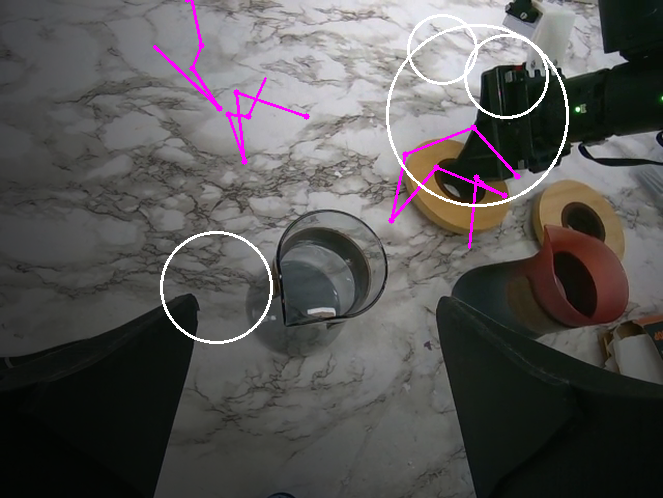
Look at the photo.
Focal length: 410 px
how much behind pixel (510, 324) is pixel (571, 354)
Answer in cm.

8.5

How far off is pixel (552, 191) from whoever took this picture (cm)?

47.4

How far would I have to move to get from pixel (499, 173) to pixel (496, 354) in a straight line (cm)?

32.8

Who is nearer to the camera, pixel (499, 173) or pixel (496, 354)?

pixel (496, 354)

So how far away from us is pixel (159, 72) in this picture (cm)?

41.3

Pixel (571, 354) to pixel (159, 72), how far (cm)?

52.8

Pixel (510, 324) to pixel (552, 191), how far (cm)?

20.9

